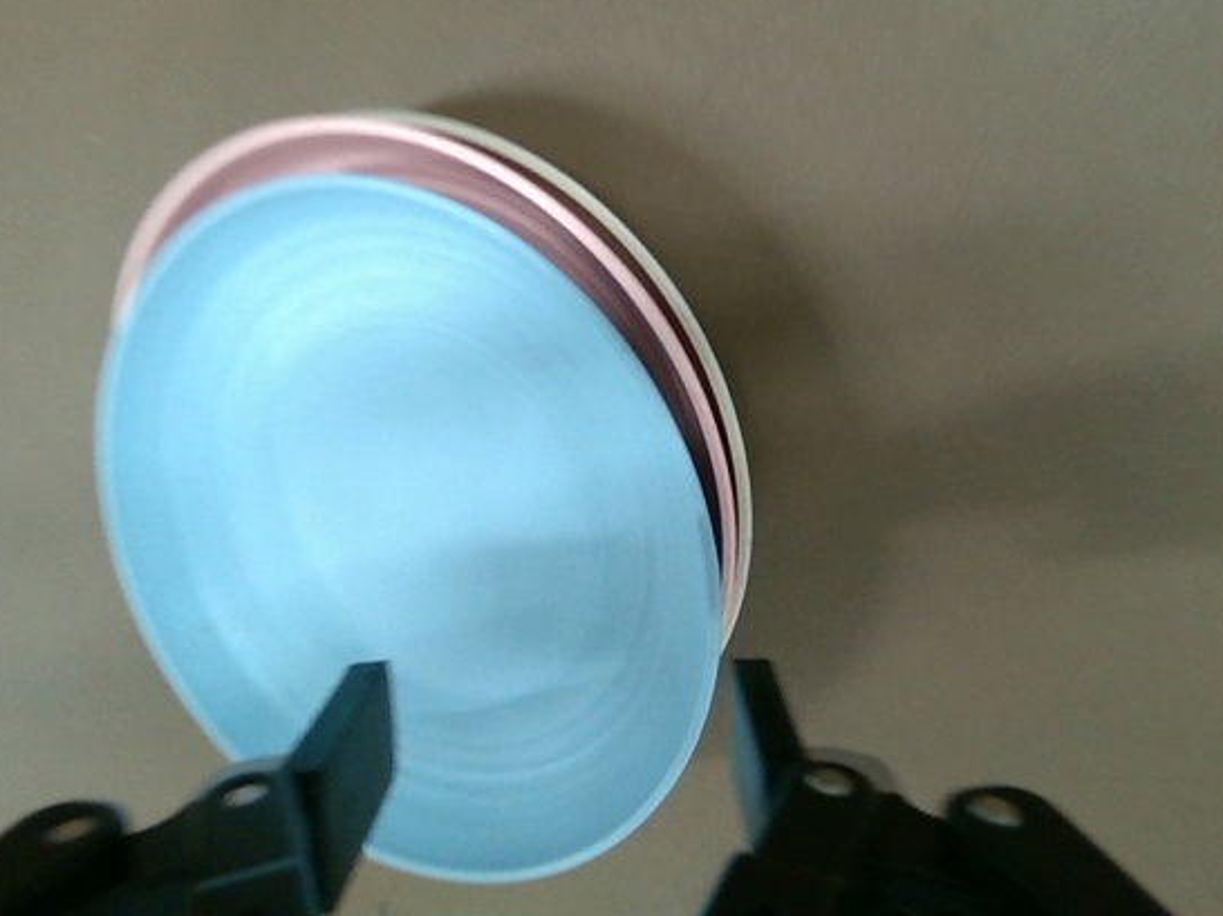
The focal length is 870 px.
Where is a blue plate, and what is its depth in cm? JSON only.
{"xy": [384, 444], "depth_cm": 25.0}
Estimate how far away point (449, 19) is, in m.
0.24
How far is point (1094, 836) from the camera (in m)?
0.23
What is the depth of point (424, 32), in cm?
24.1
